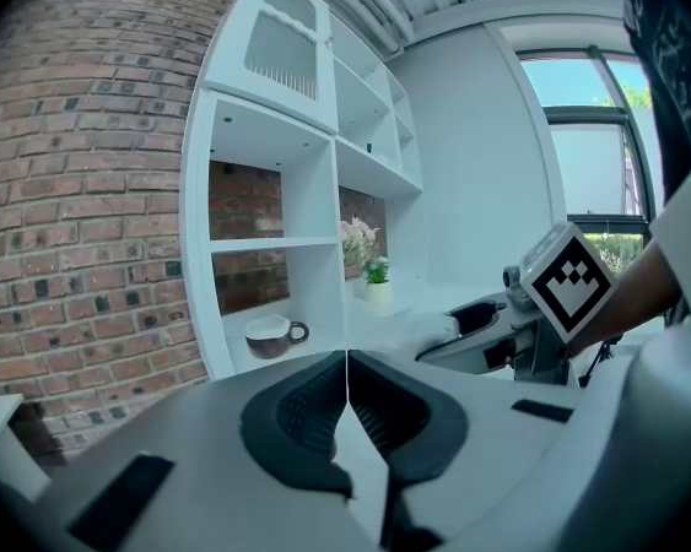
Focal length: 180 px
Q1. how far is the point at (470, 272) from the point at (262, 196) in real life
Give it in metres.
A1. About 1.013 metres

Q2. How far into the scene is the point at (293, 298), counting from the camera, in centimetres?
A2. About 56.1 centimetres

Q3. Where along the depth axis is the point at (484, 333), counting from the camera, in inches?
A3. About 5.4 inches

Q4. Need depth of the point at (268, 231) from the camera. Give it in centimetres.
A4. About 59.4 centimetres

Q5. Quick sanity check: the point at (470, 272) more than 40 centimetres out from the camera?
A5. Yep

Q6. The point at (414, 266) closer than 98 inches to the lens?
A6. Yep

